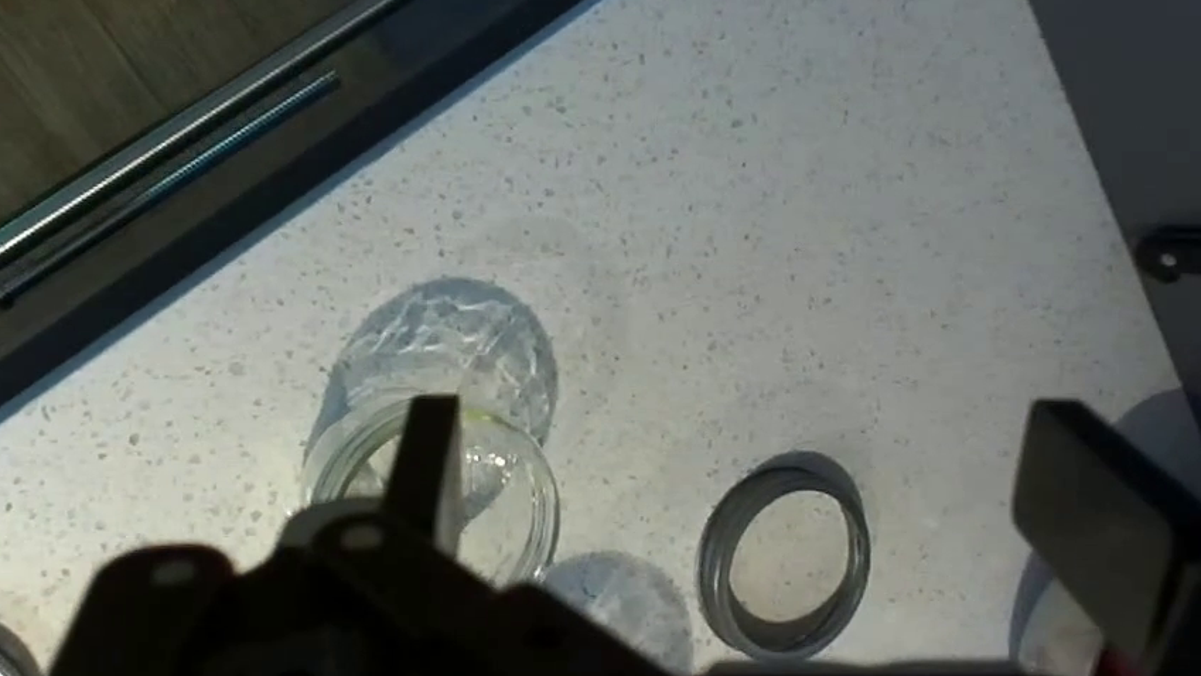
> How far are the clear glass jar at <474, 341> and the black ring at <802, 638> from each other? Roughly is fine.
About 0.22 m apart.
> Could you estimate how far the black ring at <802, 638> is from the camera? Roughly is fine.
Estimated at 0.48 m.
